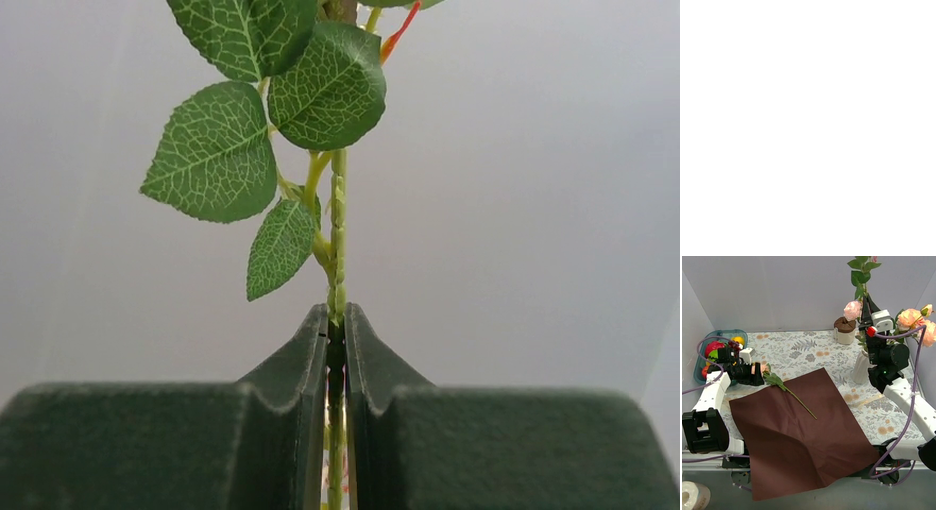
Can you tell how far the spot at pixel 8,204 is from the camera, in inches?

22.9 inches

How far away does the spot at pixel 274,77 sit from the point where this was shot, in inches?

4.2 inches

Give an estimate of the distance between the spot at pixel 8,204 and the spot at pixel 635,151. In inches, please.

33.6 inches

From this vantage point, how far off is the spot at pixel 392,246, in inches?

22.2 inches

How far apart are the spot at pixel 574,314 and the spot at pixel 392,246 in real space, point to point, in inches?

10.3 inches

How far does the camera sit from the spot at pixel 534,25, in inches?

20.7 inches

